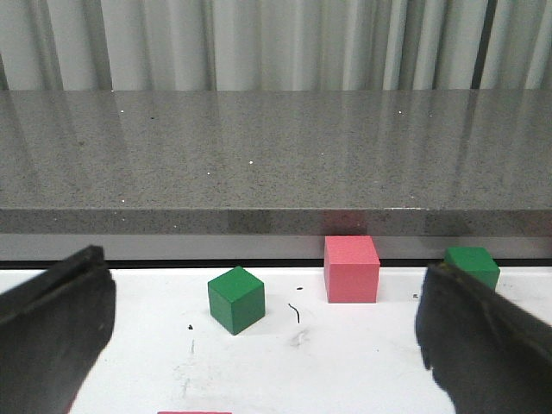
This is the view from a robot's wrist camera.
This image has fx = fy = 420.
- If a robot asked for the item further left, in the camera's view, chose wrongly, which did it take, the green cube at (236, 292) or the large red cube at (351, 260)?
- The large red cube.
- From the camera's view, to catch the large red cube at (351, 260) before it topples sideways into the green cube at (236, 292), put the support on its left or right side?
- Left.
